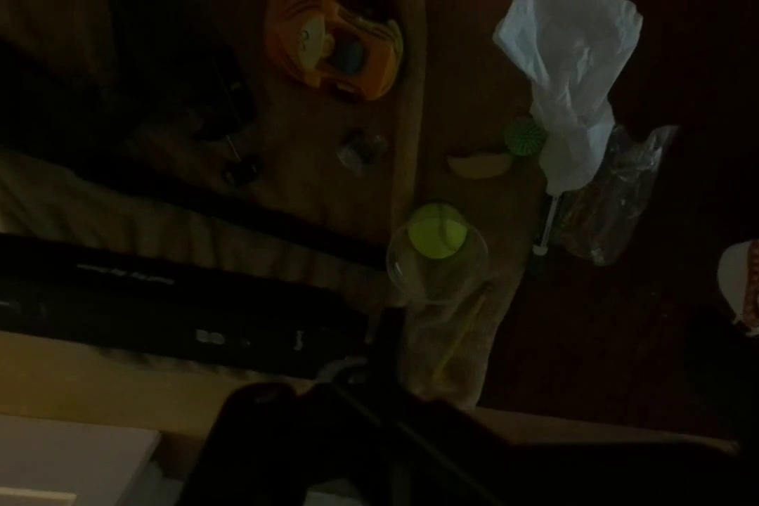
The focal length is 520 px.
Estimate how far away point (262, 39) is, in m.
0.474
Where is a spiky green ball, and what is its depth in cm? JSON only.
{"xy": [525, 135], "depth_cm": 49.9}
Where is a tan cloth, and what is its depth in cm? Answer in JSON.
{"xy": [465, 383], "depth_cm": 69.1}
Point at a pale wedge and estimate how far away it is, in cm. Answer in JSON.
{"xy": [481, 166], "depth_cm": 52.8}
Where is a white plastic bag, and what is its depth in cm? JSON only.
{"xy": [571, 91], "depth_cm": 46.2}
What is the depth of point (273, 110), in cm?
50.7
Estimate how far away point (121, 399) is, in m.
1.650
